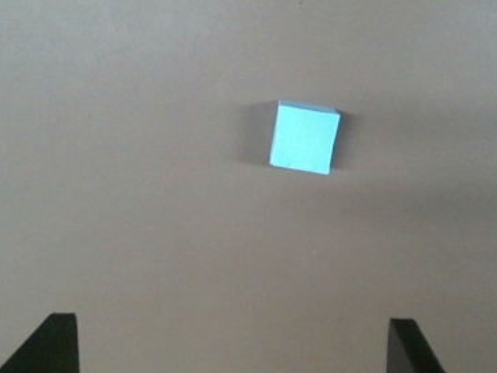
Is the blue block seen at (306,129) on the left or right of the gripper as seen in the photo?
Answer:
right
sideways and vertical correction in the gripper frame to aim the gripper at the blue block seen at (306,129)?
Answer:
4.8 centimeters right, then 5.1 centimeters up
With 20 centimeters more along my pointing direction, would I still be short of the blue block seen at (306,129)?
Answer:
yes
